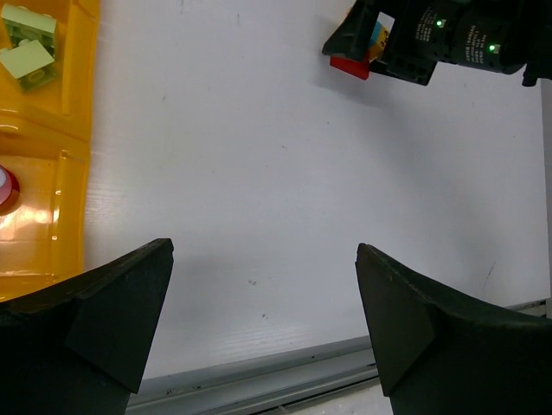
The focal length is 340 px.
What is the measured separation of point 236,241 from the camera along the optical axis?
0.37 metres

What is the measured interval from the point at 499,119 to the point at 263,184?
54.2 centimetres

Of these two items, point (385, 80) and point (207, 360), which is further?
point (385, 80)

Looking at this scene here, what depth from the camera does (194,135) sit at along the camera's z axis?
0.35 metres

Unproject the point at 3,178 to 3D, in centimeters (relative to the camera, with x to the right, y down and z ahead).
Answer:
(-19.7, -2.1, 24.2)

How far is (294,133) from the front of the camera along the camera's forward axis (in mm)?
415

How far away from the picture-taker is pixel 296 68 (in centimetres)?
42.2

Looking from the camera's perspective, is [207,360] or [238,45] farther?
[238,45]

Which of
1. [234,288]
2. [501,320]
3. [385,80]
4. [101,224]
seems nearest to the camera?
[501,320]

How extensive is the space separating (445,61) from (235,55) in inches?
8.61

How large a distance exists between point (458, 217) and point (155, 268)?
566mm

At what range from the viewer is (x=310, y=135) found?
426 mm

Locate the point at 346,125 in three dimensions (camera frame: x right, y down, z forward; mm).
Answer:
(95, -110, 457)

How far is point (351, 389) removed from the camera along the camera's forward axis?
43.6 centimetres

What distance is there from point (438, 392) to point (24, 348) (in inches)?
3.36

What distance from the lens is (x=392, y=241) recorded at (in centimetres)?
48.7

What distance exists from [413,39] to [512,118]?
0.48 metres

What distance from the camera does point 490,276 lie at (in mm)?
608

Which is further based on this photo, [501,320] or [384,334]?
[384,334]

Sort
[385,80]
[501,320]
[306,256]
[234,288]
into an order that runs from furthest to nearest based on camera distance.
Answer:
1. [385,80]
2. [306,256]
3. [234,288]
4. [501,320]

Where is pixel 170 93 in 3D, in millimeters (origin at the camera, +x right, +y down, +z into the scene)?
(-106, -115, 343)

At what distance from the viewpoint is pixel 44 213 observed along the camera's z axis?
27.9 cm

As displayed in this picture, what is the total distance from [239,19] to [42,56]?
211 mm
